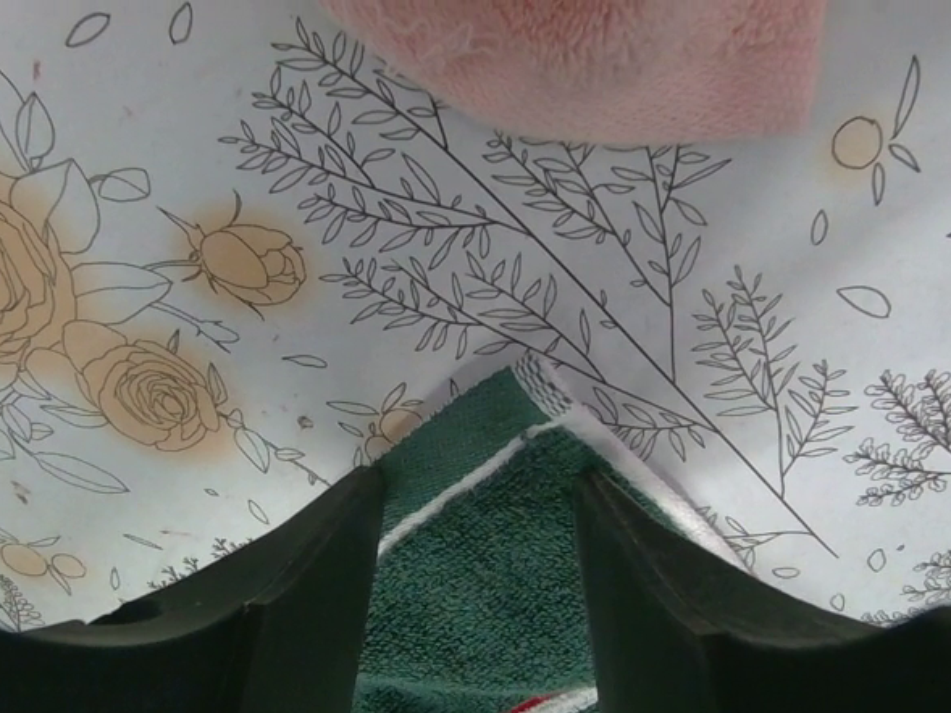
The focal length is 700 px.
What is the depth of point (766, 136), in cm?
11.3
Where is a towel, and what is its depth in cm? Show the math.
Location: (588, 71)
Endpoints: (399, 71), (816, 71)
Apparent span = 816 − 399 = 417 px
True span ≈ 6.2 cm
Distance = focal length × true span / apparent span = 700 × 6.2 / 417 = 10.4 cm
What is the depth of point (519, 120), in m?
0.107
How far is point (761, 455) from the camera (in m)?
0.146
